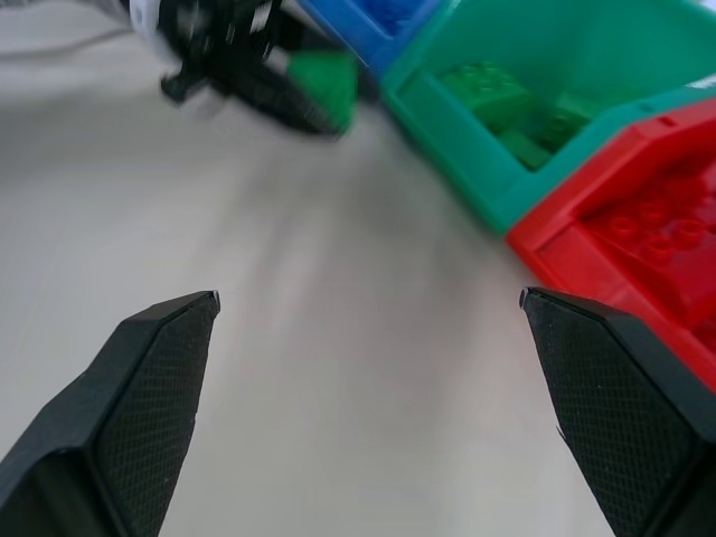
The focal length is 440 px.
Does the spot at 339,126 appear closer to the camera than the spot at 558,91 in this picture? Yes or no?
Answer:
Yes
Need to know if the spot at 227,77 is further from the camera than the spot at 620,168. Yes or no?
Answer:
Yes
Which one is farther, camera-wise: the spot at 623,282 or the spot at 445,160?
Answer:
The spot at 445,160
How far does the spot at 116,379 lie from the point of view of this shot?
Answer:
Roughly 62 millimeters
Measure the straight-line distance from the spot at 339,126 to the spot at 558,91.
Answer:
Roughly 187 millimeters
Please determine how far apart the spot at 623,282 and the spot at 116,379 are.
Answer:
Roughly 188 millimeters
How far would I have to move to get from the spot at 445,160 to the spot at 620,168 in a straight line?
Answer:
Roughly 83 millimeters
